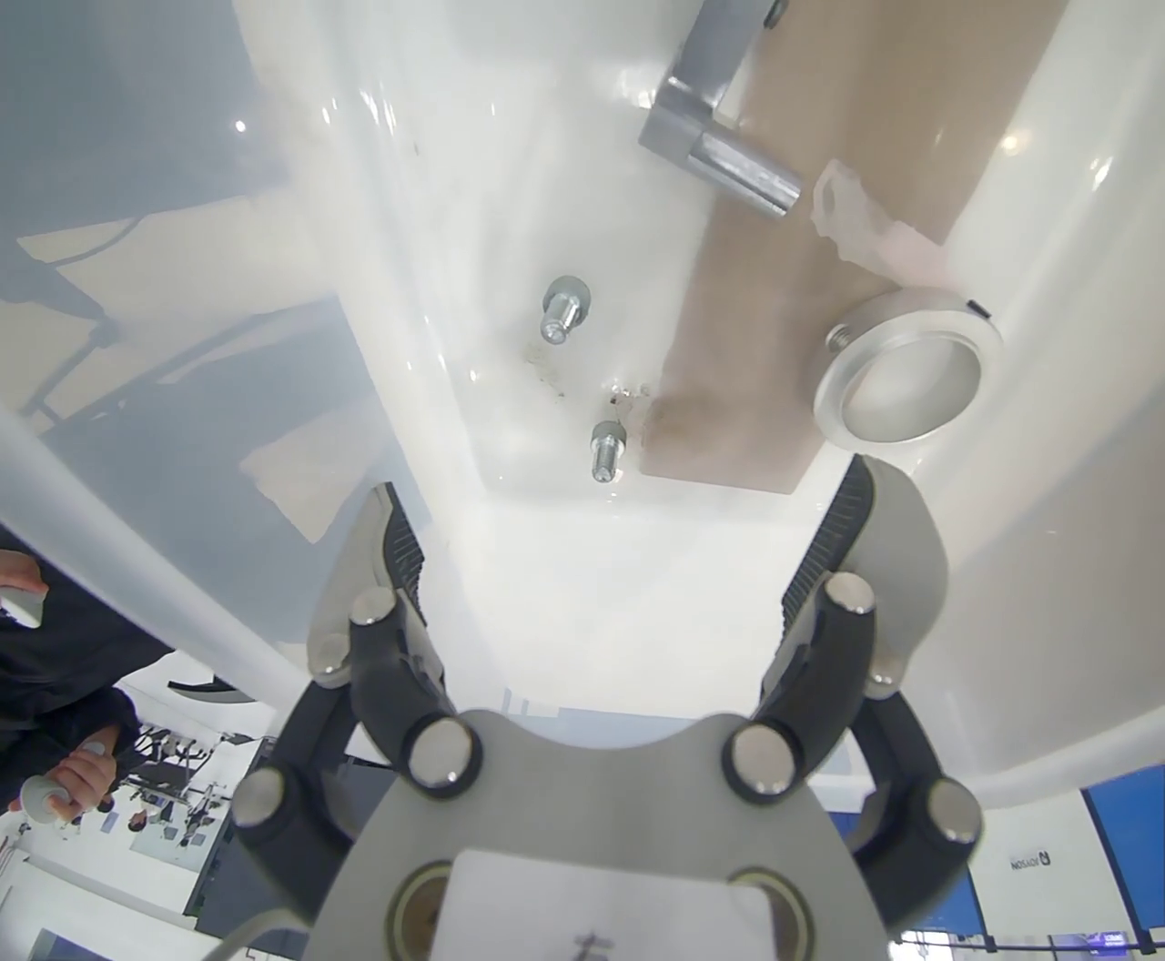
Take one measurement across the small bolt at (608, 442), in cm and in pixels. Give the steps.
True size ≈ 2.1 cm
Opposite edges: (608, 420), (608, 482)
Size in pixels = 482 − 420 = 62 px
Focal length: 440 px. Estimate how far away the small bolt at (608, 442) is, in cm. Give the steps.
Distance from the camera = focal length × true size ÷ size in pixels = 440 × 2.1 ÷ 62 = 14.9 cm
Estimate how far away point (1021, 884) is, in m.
2.616
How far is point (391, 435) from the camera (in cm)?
16.1
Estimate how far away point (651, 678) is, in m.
0.327
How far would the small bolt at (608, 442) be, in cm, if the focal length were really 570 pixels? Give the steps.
Distance from the camera = focal length × true size ÷ size in pixels = 570 × 2.1 ÷ 62 = 19.3 cm
